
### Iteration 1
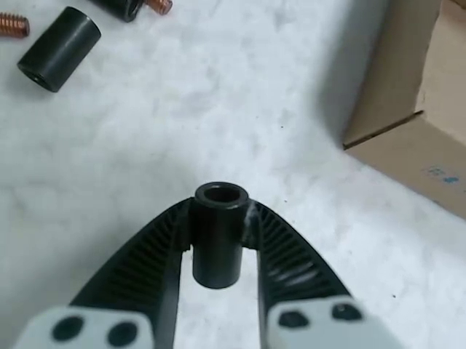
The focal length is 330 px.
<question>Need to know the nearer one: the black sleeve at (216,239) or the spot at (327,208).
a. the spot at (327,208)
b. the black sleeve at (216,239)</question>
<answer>b. the black sleeve at (216,239)</answer>
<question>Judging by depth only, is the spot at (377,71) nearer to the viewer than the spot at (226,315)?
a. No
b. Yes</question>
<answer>a. No</answer>
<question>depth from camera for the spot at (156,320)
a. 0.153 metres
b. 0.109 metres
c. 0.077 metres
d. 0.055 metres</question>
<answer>c. 0.077 metres</answer>
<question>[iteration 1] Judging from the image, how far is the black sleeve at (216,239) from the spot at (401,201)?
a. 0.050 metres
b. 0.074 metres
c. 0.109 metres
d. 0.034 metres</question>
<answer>c. 0.109 metres</answer>

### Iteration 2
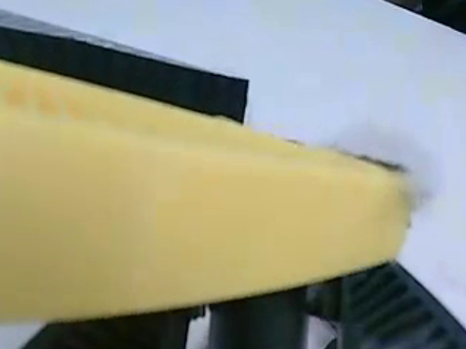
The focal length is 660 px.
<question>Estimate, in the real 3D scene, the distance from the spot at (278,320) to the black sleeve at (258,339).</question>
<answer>0.005 metres</answer>

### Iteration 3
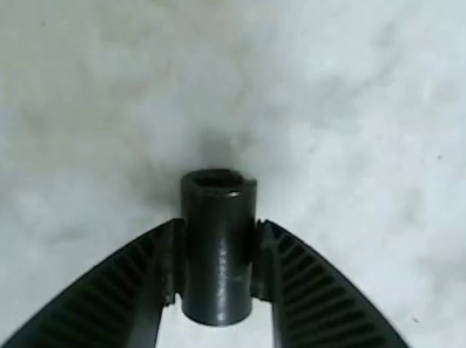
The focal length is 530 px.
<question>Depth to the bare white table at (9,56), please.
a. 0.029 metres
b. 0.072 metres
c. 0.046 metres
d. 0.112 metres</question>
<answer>d. 0.112 metres</answer>

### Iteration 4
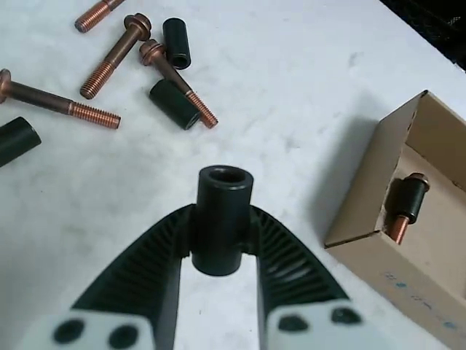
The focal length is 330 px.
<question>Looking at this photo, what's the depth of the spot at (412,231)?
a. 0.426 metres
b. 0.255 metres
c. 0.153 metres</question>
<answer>b. 0.255 metres</answer>
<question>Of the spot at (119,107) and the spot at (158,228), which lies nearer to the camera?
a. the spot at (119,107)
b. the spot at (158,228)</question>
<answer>b. the spot at (158,228)</answer>
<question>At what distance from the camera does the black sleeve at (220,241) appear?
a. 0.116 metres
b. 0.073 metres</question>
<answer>a. 0.116 metres</answer>

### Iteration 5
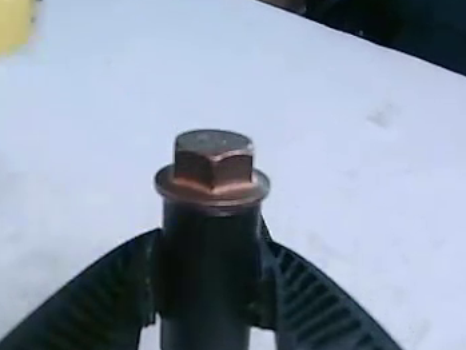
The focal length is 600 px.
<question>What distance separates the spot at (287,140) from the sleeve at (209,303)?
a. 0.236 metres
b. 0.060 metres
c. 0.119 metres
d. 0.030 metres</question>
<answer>a. 0.236 metres</answer>

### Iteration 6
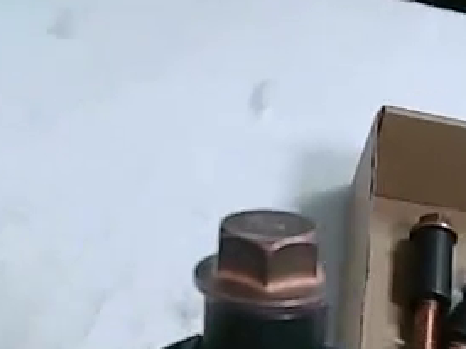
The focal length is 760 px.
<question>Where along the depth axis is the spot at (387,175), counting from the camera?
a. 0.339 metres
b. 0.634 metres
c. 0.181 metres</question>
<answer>a. 0.339 metres</answer>
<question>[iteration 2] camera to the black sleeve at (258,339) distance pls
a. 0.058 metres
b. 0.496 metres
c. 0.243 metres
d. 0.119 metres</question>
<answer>d. 0.119 metres</answer>
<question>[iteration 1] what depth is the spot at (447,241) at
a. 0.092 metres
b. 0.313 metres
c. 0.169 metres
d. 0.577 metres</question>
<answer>c. 0.169 metres</answer>
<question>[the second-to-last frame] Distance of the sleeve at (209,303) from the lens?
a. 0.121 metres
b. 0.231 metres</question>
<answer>a. 0.121 metres</answer>
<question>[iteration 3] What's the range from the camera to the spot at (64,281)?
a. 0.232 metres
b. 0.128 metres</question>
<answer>b. 0.128 metres</answer>
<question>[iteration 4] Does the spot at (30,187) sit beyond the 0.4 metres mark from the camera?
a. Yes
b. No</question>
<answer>b. No</answer>
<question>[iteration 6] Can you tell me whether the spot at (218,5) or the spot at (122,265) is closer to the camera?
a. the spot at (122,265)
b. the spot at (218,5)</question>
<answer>a. the spot at (122,265)</answer>
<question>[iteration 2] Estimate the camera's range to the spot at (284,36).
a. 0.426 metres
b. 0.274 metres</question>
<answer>a. 0.426 metres</answer>
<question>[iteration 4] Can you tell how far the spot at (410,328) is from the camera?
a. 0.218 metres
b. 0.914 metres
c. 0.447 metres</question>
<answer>a. 0.218 metres</answer>
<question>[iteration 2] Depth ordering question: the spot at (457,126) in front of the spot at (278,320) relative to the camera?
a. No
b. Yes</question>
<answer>a. No</answer>
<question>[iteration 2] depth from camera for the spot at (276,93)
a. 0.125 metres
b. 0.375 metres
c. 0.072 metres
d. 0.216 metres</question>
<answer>b. 0.375 metres</answer>
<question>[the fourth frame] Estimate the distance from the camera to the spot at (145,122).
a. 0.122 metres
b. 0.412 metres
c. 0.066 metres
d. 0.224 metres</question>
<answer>d. 0.224 metres</answer>
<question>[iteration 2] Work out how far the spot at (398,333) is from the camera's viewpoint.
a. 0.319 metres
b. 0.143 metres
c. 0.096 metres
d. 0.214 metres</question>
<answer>c. 0.096 metres</answer>
